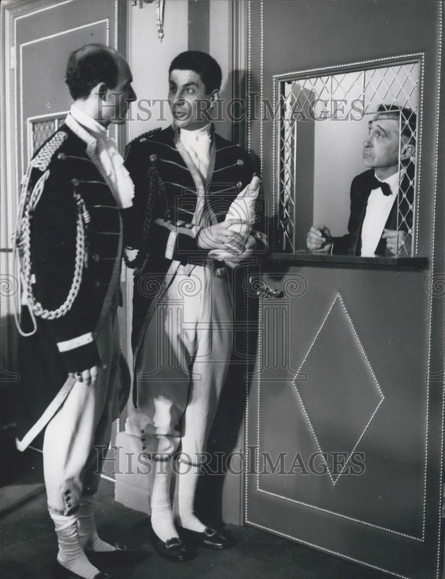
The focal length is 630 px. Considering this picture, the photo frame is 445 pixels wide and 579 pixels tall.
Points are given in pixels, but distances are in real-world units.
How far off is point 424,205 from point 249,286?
0.66 meters

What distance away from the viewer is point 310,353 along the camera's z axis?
217 centimetres

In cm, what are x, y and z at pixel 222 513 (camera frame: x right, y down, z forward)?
(0, 85, 238)

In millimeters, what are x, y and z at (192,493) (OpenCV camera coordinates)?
(-108, 723, 2244)

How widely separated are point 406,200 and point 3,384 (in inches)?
61.1

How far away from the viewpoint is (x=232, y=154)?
2146 millimetres

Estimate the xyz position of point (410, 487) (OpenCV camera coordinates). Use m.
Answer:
(0.59, 0.63, 1.99)

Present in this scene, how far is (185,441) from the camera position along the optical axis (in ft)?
7.26

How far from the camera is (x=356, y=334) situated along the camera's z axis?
206 centimetres

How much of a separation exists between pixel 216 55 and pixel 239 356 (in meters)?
1.05

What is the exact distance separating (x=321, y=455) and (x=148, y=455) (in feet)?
1.98

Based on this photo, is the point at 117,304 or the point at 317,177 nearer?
the point at 117,304

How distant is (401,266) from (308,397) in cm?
57

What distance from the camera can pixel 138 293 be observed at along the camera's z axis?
213cm

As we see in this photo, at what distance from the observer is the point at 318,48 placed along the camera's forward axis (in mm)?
2035

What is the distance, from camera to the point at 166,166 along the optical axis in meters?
2.07

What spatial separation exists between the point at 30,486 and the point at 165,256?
971 mm

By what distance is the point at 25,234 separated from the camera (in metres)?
1.87

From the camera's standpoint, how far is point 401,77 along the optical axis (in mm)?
2074
